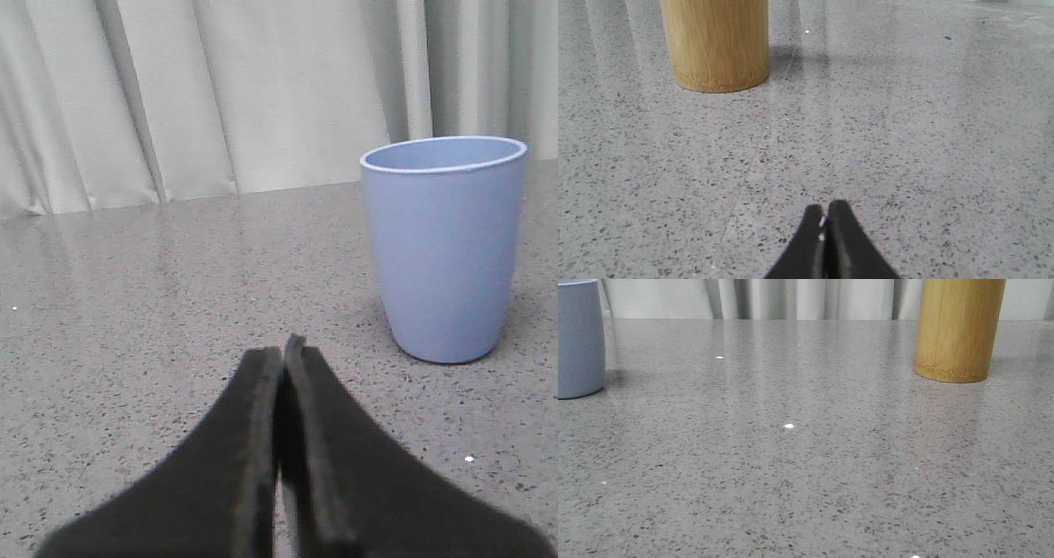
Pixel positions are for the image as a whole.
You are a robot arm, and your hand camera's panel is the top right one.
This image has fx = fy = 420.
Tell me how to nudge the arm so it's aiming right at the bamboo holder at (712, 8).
left by 84 millimeters, up by 42 millimeters
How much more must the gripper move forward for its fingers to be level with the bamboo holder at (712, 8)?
~203 millimeters
